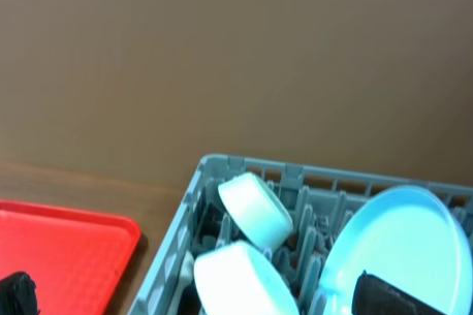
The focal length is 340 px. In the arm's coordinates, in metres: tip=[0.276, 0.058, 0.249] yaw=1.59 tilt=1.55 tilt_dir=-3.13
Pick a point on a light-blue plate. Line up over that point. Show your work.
Light-blue plate: pixel (402, 241)
Where the gripper would land: below the picture
Offset right in the picture ≈ 0.204 m
Offset up in the picture ≈ 0.184 m
Picture right, in the arm's axes = (cos(yaw), sin(yaw)) = (cos(1.59), sin(1.59)) = (-0.019, 1.000)
Picture up, in the arm's axes = (-sin(yaw), cos(yaw)) = (-1.000, -0.019)
Move = offset right × picture right + offset up × picture up = 0.204 × (-0.019, 1.000) + 0.184 × (-1.000, -0.019) = (-0.188, 0.201) m
New position = tip + move = (0.276, 0.058) + (-0.188, 0.201) = (0.088, 0.259) m
Length of the move = √((-0.188)² + 0.201²) = 0.275 m
Lined up before the move (within 0.02 m)? 0.275 ≥ 0.02, so no
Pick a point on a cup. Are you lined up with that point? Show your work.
Cup: pixel (257, 212)
Where the gripper would land: below the picture
Offset right in the picture ≈ 0.084 m
Offset up in the picture ≈ 0.273 m
Picture right, in the arm's axes = (cos(yaw), sin(yaw)) = (cos(1.59), sin(1.59)) = (-0.019, 1.000)
Picture up, in the arm's axes = (-sin(yaw), cos(yaw)) = (-1.000, -0.019)
Move = offset right × picture right + offset up × picture up = 0.084 × (-0.019, 1.000) + 0.273 × (-1.000, -0.019) = (-0.275, 0.079) m
New position = tip + move = (0.276, 0.058) + (-0.275, 0.079) = (0.001, 0.137) m
Length of the move = √((-0.275)² + 0.079²) = 0.286 m
Lined up (within 0.02 m)? 0.286 ≥ 0.02, so no
